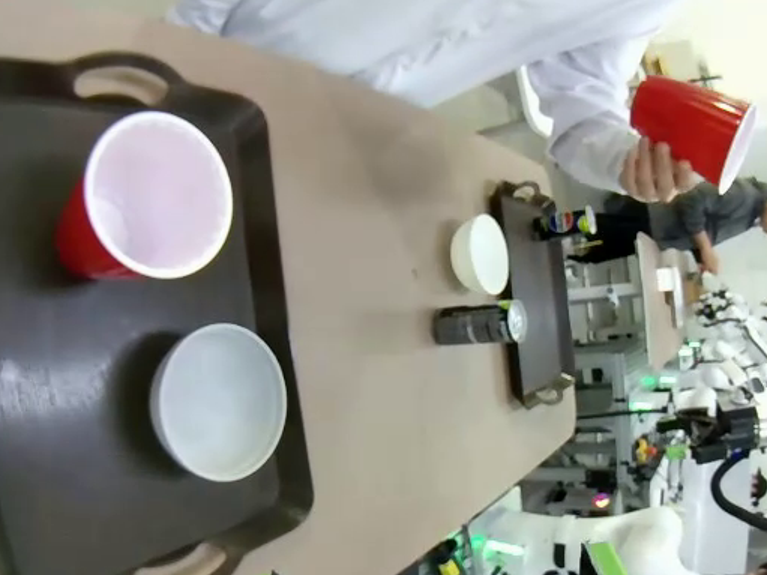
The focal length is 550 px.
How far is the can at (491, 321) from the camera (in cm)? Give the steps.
Real size ≈ 11.8 cm
Edge pixels: (432, 323), (525, 321)
Size in pixels = √((525 - 432)² + (323 - 321)²) = 93 px
Distance = focal length · real size / size in pixels = 550 · 11.8 / 93 = 69.8 cm
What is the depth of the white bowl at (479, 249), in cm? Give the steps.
Real size ≈ 10.9 cm
Edge pixels: (479, 215), (479, 292)
Size in pixels = 292 - 215 = 77 px
Distance = focal length · real size / size in pixels = 550 · 10.9 / 77 = 77.9 cm
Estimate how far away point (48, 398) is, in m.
0.309
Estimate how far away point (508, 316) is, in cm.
64.7
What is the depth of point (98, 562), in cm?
32.8
